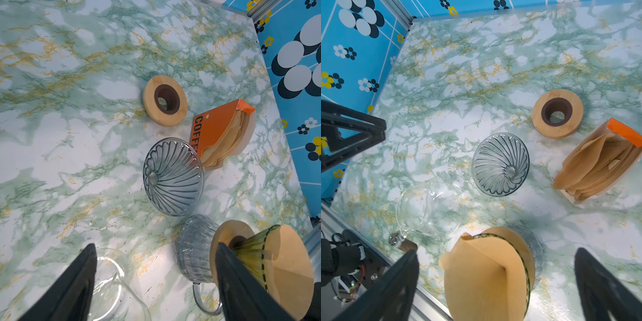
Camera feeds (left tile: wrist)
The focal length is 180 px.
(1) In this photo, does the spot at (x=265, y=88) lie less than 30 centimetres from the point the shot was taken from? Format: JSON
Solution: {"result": false}
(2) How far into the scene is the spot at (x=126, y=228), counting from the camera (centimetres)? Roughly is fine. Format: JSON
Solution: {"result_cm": 31}
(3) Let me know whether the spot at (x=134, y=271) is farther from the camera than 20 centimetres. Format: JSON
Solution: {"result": true}
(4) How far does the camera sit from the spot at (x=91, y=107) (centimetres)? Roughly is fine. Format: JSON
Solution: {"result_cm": 31}
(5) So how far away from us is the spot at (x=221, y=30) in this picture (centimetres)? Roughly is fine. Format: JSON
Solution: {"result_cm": 52}
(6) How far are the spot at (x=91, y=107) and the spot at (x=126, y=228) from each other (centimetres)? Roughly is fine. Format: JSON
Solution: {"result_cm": 20}
